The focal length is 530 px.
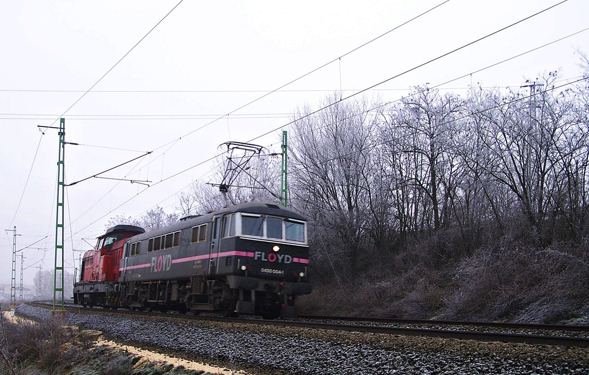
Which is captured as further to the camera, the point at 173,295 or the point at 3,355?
the point at 173,295

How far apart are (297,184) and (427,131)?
7.87m

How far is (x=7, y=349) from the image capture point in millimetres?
13500

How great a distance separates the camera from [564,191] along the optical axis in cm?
1902

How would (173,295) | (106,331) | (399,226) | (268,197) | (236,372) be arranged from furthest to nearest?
(268,197), (399,226), (173,295), (106,331), (236,372)

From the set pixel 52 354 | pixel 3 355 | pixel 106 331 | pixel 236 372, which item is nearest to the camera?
pixel 236 372

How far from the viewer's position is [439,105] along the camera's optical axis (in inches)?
999

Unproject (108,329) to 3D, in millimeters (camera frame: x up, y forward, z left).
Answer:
(-4339, 16156, 5677)

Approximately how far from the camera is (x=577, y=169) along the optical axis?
18.8m

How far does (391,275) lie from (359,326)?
13.1 meters

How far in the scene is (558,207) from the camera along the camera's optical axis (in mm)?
18828

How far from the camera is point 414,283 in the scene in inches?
851

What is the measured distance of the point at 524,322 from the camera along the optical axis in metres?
14.2

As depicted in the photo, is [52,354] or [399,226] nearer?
[52,354]

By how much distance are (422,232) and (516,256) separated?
26.3 ft

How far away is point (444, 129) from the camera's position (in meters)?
24.3

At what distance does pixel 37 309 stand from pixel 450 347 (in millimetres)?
29549

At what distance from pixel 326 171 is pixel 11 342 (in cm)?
1673

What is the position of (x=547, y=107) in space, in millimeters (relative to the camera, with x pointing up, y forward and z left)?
(3163, 20812, -9989)

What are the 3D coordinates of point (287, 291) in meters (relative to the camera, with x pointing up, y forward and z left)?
(-3.13, 15.92, 0.20)

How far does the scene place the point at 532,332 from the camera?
10828 mm

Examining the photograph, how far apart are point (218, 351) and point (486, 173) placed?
16.4 m
